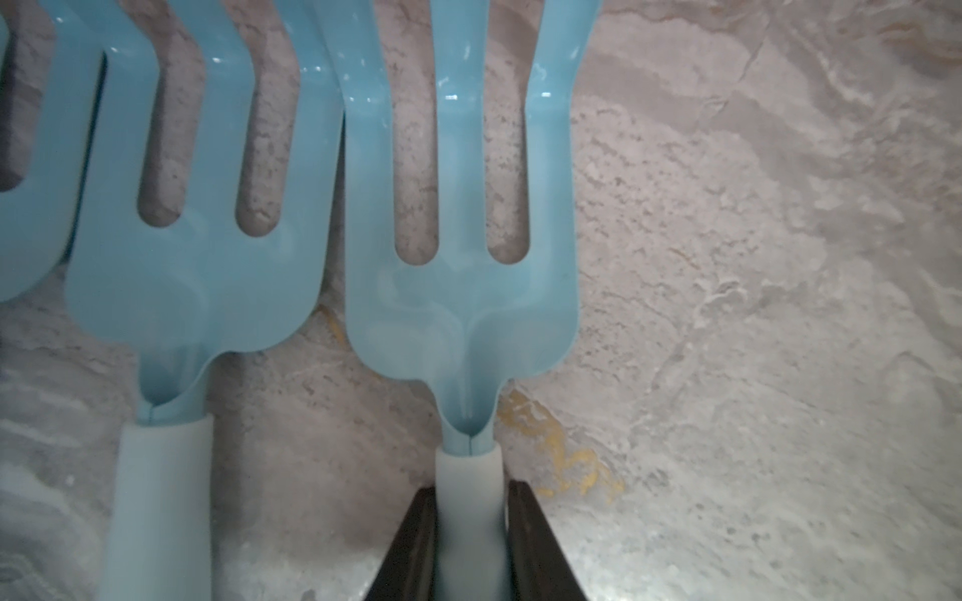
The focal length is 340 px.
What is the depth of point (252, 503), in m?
0.096
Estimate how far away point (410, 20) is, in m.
0.100
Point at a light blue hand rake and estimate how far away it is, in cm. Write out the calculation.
Pixel: (466, 322)
Edges: (345, 299), (577, 299)
Size in pixels = 577 - 345 = 232 px
True size ≈ 6.5 cm
Distance = focal length · true size / size in pixels = 340 · 6.5 / 232 = 9.5 cm
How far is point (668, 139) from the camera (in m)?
0.103
